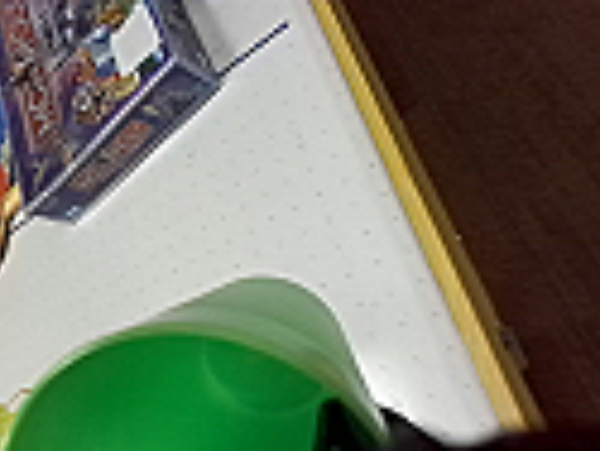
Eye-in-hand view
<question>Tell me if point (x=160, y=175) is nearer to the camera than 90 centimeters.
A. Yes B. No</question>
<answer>A.</answer>
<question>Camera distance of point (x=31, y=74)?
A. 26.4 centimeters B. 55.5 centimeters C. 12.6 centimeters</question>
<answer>B.</answer>
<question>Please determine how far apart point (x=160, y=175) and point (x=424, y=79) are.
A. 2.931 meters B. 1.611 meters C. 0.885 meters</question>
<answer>C.</answer>
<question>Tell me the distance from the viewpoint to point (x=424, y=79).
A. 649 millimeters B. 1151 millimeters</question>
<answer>B.</answer>
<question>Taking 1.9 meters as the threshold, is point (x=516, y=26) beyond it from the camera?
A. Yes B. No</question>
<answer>B.</answer>
